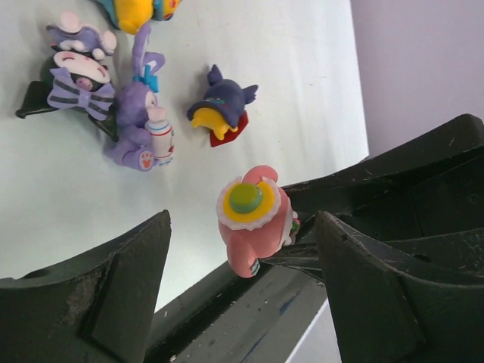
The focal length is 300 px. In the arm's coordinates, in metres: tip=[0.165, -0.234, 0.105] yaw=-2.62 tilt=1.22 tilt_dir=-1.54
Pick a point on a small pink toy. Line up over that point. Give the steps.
Small pink toy: pixel (259, 223)
Where the gripper would land: (240, 218)
Offset right in the image: about -0.001 m
Offset up in the image: about -0.002 m
Image right, in the arm's axes = (cos(yaw), sin(yaw)) = (cos(-2.62), sin(-2.62)) = (-0.867, -0.498)
Image up, in the arm's axes = (-sin(yaw), cos(yaw)) = (0.498, -0.867)
Move = offset right * image right + offset up * image up = -0.001 * (-0.867, -0.498) + (-0.002) * (0.498, -0.867) = (0.000, 0.002) m
Target = tip + move = (0.165, -0.234) + (0.000, 0.002) = (0.165, -0.232) m
Distance to move = sqrt(0.000^2 + 0.002^2) = 0.002 m
Lined up before the move (within 0.02 m)? 0.002 < 0.02, so yes
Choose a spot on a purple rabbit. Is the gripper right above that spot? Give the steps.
Purple rabbit: pixel (138, 150)
Where the gripper would land: (240, 218)
Offset right in the image: about -0.012 m
Offset up in the image: about 0.043 m
Image right, in the arm's axes = (cos(yaw), sin(yaw)) = (cos(-2.62), sin(-2.62)) = (-0.867, -0.498)
Image up, in the arm's axes = (-sin(yaw), cos(yaw)) = (0.498, -0.867)
Move = offset right * image right + offset up * image up = -0.012 * (-0.867, -0.498) + 0.043 * (0.498, -0.867) = (0.032, -0.031) m
Target = tip + move = (0.165, -0.234) + (0.032, -0.031) = (0.197, -0.265) m
Distance to move = sqrt(0.032^2 + (-0.031)^2) = 0.045 m
Lined up (within 0.02 m)? 0.045 >= 0.02, so no
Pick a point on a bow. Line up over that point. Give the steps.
Bow: pixel (66, 94)
Where the gripper would land: (240, 218)
Offset right in the image: about -0.059 m
Offset up in the image: about 0.064 m
Image right, in the arm's axes = (cos(yaw), sin(yaw)) = (cos(-2.62), sin(-2.62)) = (-0.867, -0.498)
Image up, in the arm's axes = (-sin(yaw), cos(yaw)) = (0.498, -0.867)
Move = offset right * image right + offset up * image up = -0.059 * (-0.867, -0.498) + 0.064 * (0.498, -0.867) = (0.083, -0.026) m
Target = tip + move = (0.165, -0.234) + (0.083, -0.026) = (0.248, -0.260) m
Distance to move = sqrt(0.083^2 + (-0.026)^2) = 0.087 m
Lined up before the move (within 0.02 m)? 0.087 >= 0.02, so no
